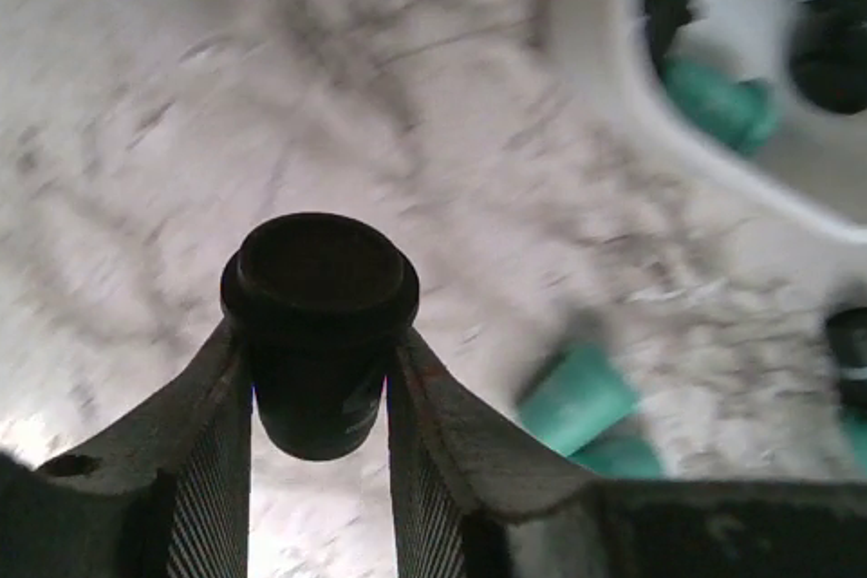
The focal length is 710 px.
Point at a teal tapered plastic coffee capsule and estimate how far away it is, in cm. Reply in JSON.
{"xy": [584, 396], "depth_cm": 26.8}
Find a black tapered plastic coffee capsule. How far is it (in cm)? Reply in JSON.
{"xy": [320, 293], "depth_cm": 12.5}
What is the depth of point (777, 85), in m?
0.293
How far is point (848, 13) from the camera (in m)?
0.274
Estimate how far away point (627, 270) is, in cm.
29.4
